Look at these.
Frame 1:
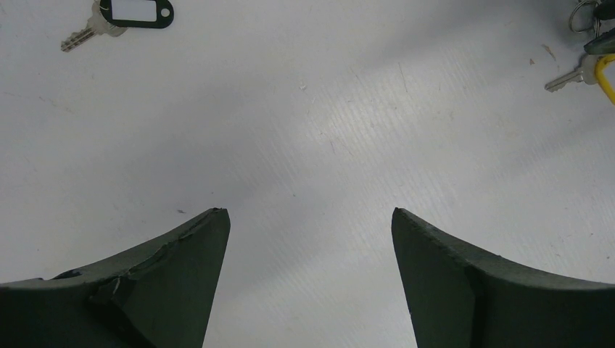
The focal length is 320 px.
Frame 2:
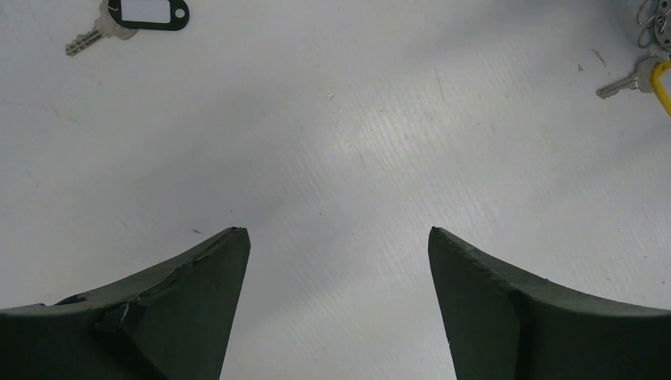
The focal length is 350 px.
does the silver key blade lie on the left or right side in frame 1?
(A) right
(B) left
A

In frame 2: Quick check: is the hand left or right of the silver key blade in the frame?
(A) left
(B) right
A

